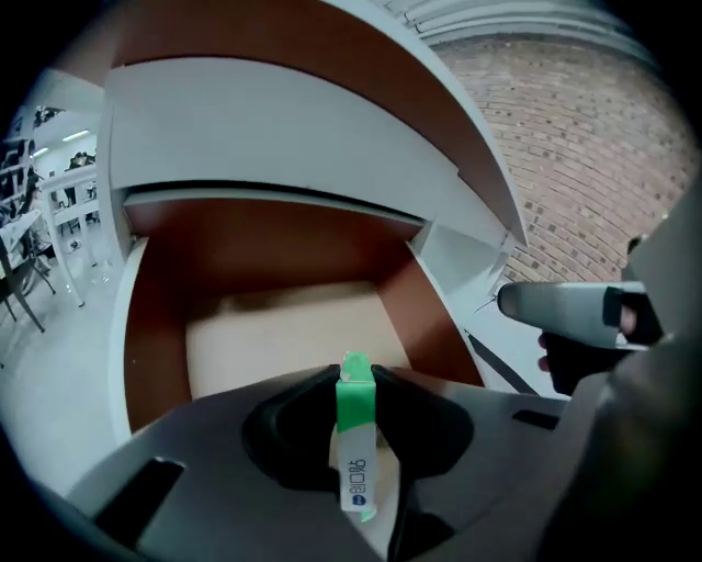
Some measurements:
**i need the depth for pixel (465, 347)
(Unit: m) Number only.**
0.161

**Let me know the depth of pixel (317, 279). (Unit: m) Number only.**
0.232

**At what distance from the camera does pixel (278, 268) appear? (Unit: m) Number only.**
0.183

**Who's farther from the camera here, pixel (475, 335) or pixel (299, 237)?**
pixel (475, 335)

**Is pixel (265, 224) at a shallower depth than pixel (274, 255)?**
Yes

